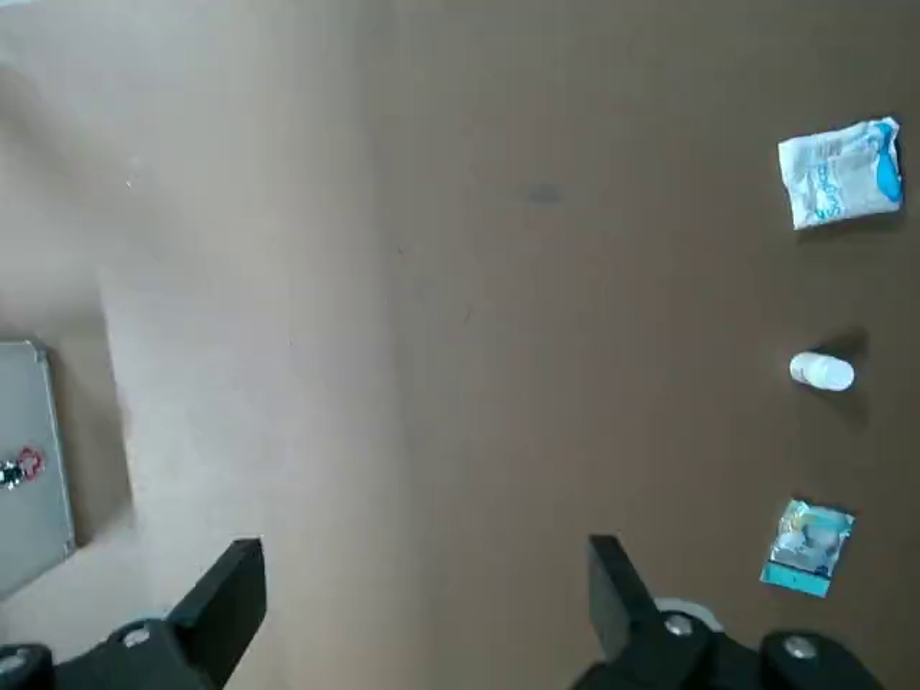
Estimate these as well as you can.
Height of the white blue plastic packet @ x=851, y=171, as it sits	0.7 inches
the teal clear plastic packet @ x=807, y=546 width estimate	2.8 inches
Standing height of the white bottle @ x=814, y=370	2.3 inches
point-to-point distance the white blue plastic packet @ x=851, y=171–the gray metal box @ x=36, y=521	35.5 inches
